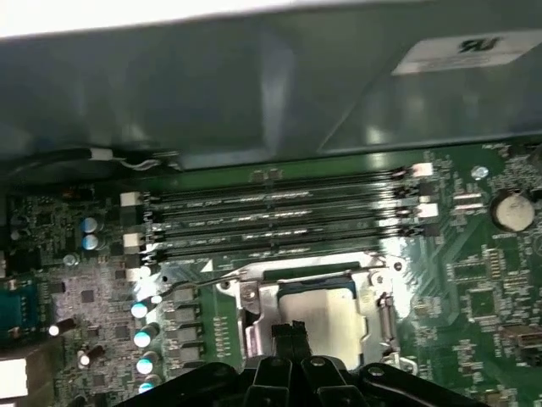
Judging by eye, the cpu at (332, 315) is 17.4 cm from the camera.
Looking through the camera, point (168, 309) is about 18.0 cm away.
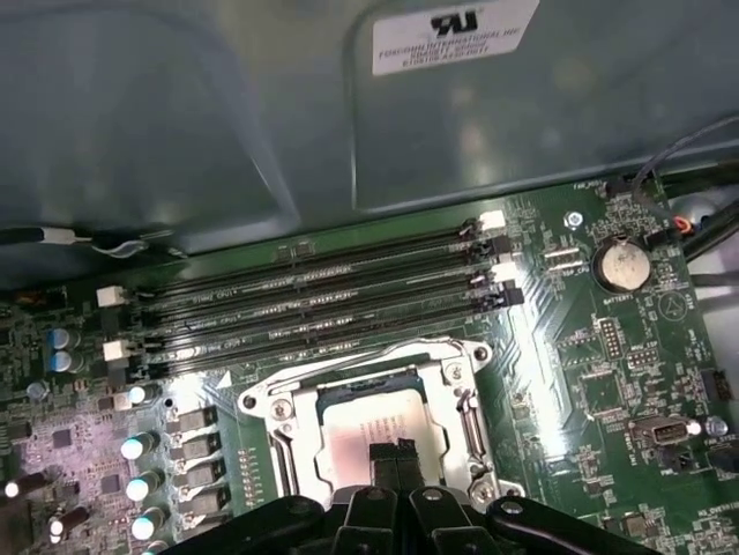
Judging by eye, the cpu at (349, 429) is 17.3 cm from the camera.
Looking through the camera, the coin battery at (622, 263) is about 18.6 cm away.
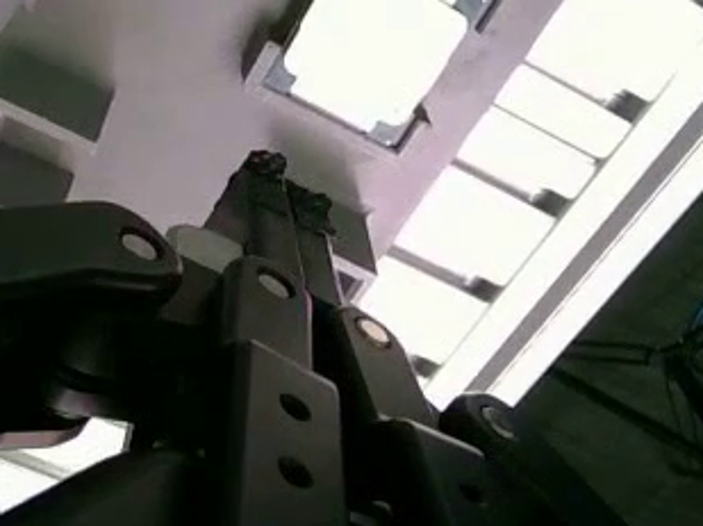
Judging by eye, the cpu at (376, 46) is 26.8 cm from the camera.
Looking through the camera, point (574, 372) is about 140.0 cm away.
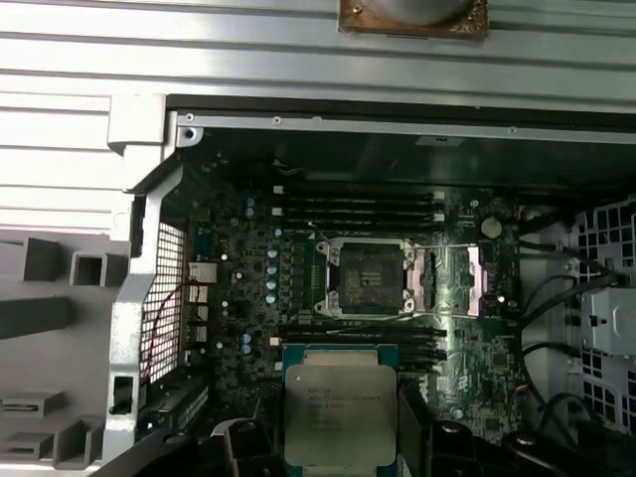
Judging by eye, the socket at (367, 279) is 36.6 cm from the camera.
Looking through the camera, point (260, 216) is about 36.9 cm away.
